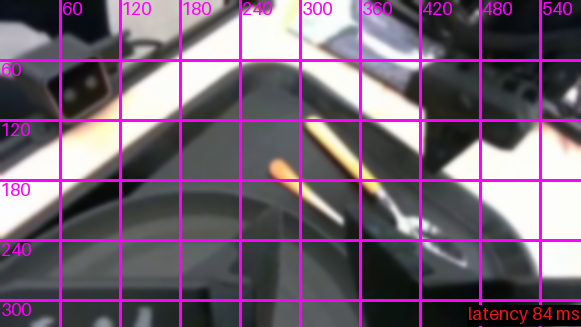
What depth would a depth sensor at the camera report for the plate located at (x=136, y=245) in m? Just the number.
0.187
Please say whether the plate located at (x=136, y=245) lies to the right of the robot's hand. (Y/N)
N
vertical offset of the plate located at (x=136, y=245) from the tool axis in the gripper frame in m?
down by 0.058
